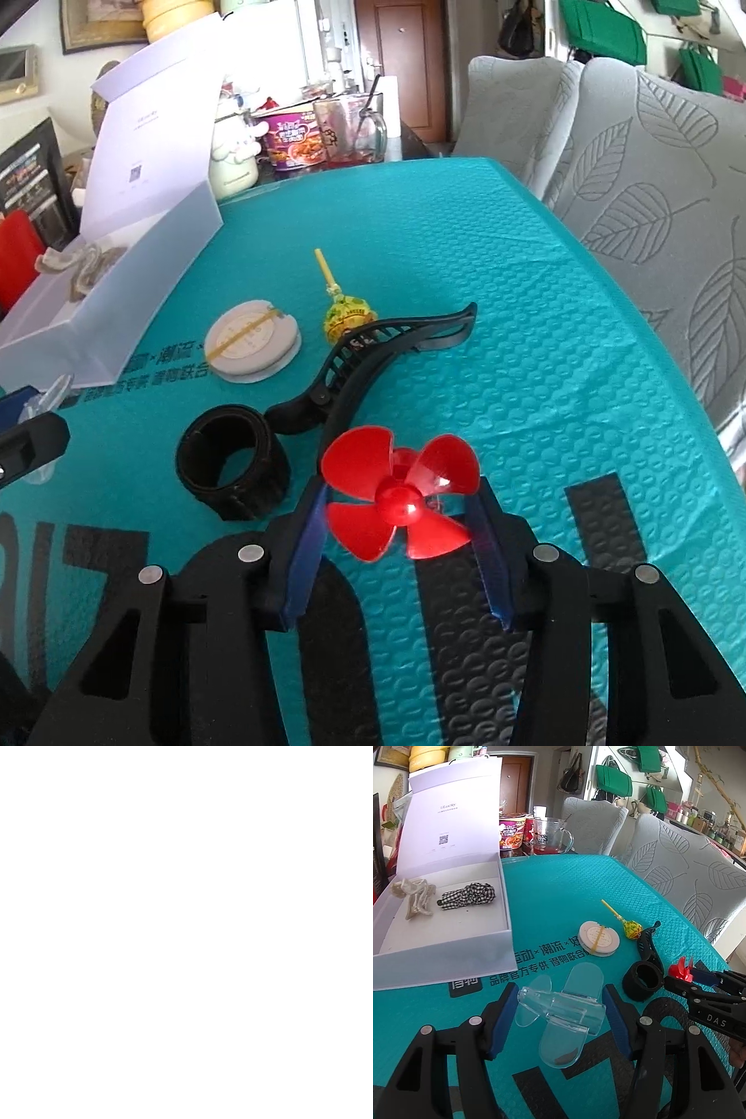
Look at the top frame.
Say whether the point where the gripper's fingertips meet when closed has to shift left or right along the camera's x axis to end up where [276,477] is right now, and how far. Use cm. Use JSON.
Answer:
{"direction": "left", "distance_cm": 4.5}

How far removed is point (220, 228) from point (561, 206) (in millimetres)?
398

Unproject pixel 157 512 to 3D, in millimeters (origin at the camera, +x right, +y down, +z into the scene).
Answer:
(-98, 60, 128)

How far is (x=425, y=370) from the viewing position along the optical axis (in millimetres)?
161

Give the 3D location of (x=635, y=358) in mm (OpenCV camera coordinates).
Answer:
(127, -9, 138)

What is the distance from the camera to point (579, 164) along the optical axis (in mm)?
323

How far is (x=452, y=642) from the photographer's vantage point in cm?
8.6

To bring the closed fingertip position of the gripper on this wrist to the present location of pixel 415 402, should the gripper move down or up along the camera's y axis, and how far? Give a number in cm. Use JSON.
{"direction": "up", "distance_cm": 3.0}

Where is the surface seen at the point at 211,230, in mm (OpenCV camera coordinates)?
(-163, -143, 308)

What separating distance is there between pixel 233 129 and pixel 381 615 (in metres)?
0.494

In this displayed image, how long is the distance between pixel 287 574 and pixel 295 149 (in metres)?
0.543

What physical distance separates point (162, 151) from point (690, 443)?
1.650 ft

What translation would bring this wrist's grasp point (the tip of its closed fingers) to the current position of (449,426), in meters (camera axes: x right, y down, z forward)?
(0.021, -0.021, 0.014)

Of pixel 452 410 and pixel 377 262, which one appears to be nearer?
pixel 452 410

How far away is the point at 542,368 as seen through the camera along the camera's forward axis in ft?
0.491

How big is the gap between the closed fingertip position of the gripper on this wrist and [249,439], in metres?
0.064

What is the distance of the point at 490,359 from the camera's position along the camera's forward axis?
159 mm

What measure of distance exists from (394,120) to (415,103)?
11.010 ft

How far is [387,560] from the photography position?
10.9 centimetres

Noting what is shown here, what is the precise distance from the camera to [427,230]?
9.57 inches

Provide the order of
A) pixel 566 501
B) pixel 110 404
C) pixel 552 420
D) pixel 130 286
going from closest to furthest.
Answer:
1. pixel 566 501
2. pixel 552 420
3. pixel 110 404
4. pixel 130 286

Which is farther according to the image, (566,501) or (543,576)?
(566,501)

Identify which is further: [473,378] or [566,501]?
[473,378]

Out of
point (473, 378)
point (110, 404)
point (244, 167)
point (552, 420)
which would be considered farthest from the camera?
point (244, 167)

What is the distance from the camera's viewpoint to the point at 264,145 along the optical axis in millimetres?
448

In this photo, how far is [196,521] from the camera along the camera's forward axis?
0.409 ft

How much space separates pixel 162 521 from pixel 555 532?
159 mm
